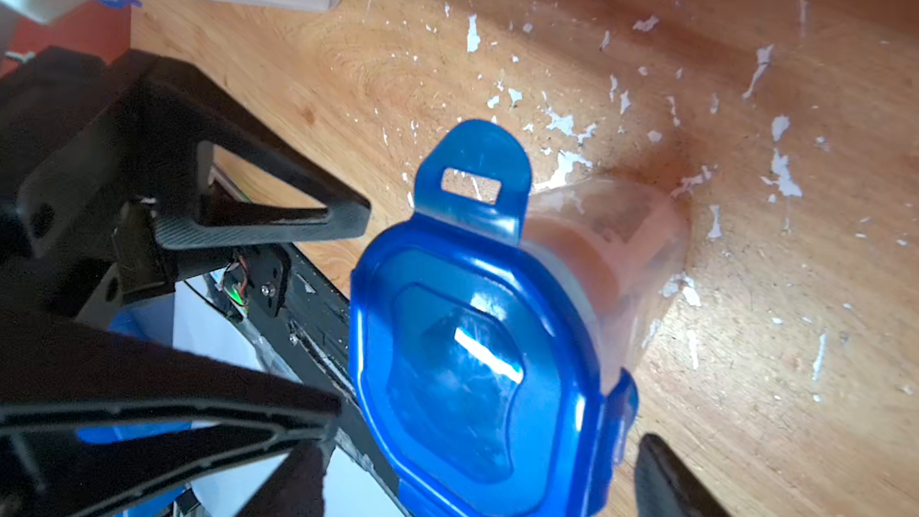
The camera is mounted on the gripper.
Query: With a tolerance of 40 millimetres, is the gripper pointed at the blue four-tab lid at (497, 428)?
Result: Yes.
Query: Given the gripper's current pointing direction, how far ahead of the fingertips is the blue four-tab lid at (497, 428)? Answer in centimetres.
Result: Still 2.5 centimetres.
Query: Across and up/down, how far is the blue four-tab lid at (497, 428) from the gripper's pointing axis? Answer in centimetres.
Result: The gripper should go 0.4 centimetres to the right and 2.1 centimetres down.
